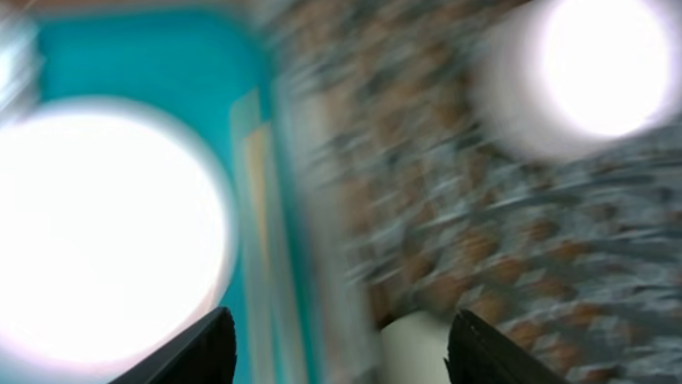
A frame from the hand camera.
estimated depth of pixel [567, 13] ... 22.3 centimetres
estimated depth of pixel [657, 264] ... 30.2 centimetres
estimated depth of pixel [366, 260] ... 28.2 centimetres
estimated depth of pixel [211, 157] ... 27.5 centimetres
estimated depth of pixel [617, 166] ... 30.0 centimetres
